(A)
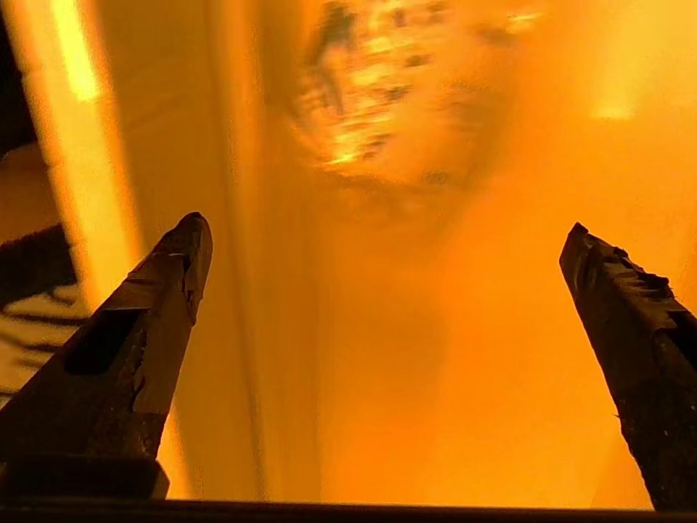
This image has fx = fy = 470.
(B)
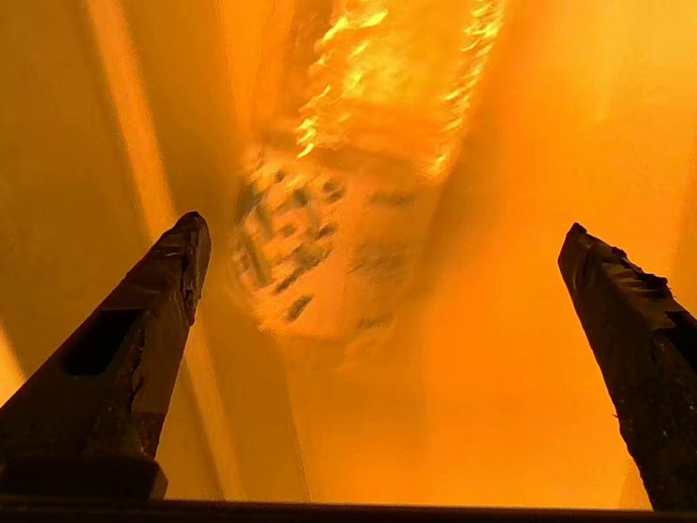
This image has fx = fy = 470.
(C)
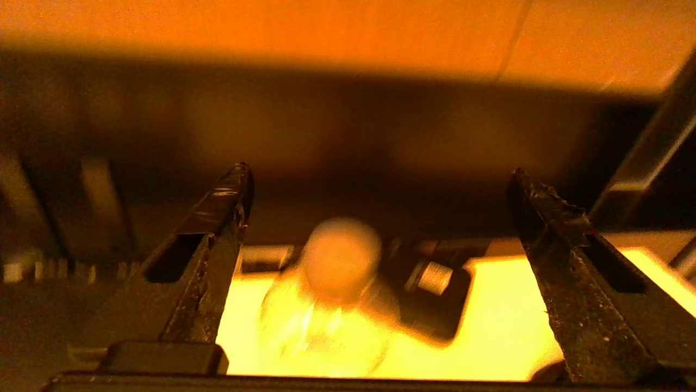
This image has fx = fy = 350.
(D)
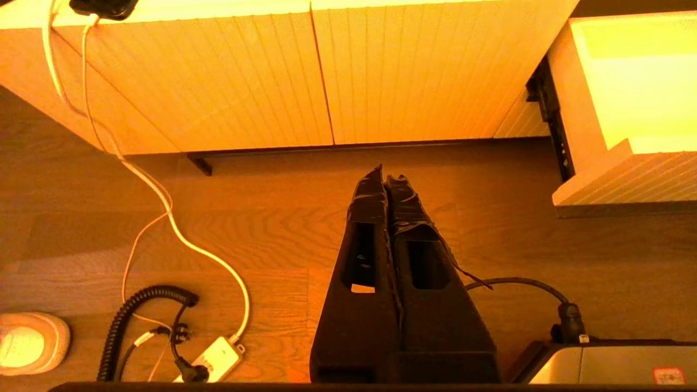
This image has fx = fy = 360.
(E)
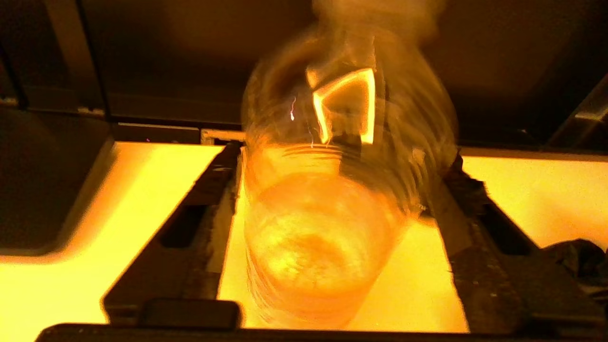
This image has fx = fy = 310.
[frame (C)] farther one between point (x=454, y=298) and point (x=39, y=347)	Point (x=454, y=298)
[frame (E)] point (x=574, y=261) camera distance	10 inches
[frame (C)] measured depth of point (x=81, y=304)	12 inches
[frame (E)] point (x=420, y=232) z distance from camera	10 inches
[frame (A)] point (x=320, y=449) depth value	12 inches
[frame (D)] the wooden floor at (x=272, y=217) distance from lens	32 inches
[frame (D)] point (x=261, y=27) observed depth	17 inches
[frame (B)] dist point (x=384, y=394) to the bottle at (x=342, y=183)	6 inches
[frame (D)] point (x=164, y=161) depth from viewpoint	34 inches
